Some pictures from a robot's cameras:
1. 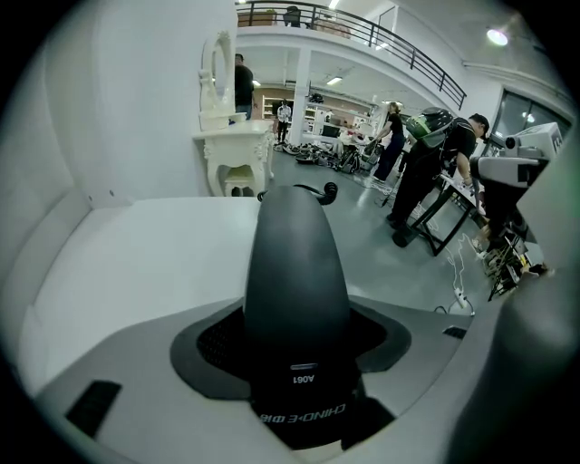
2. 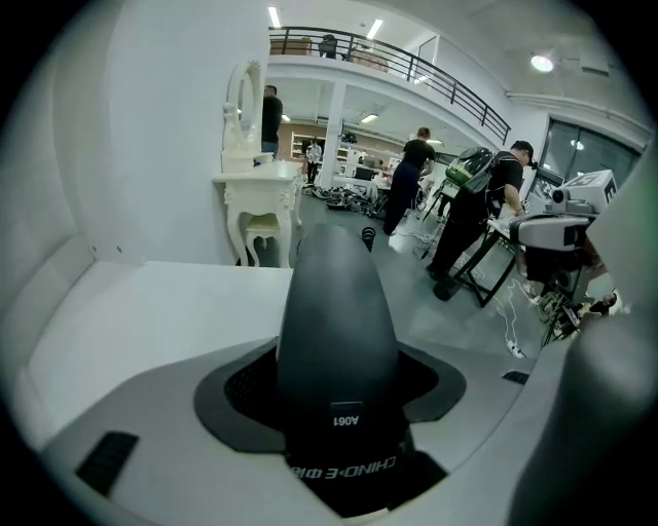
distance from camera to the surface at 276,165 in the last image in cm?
About 104.6cm
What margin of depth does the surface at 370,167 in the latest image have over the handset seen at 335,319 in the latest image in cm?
About 288.2cm
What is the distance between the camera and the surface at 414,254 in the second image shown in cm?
About 177.6cm
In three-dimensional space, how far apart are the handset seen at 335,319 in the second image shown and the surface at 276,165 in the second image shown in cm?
About 130.3cm
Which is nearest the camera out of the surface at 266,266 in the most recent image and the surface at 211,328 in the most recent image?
The surface at 211,328 in the most recent image
